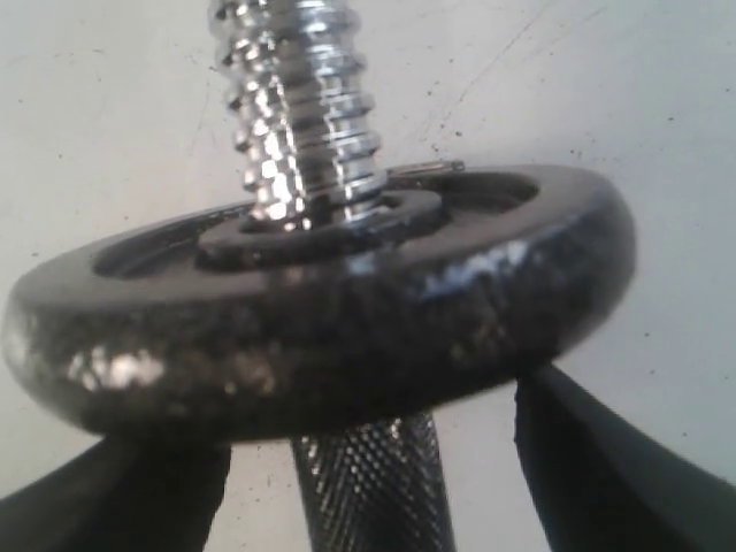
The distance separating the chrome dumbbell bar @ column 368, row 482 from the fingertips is 0.03 m.
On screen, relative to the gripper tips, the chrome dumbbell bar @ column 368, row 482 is lower.
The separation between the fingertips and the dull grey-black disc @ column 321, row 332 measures 0.08 m.
